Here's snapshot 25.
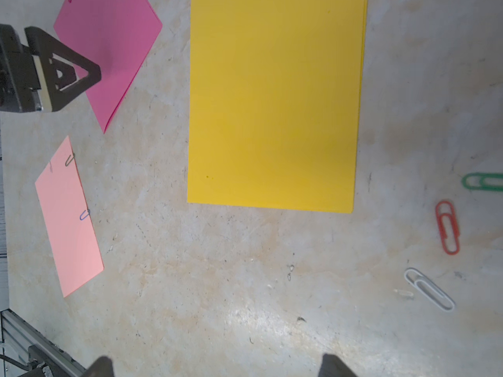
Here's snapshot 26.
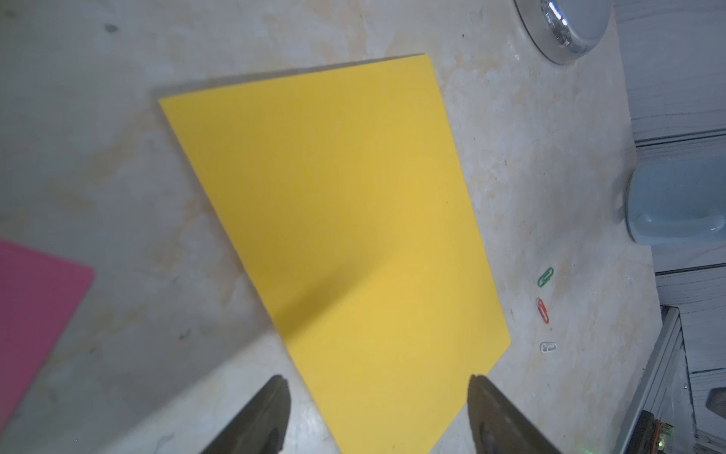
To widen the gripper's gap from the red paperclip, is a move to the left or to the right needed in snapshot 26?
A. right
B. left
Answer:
B.
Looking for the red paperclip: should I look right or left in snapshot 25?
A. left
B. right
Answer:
B.
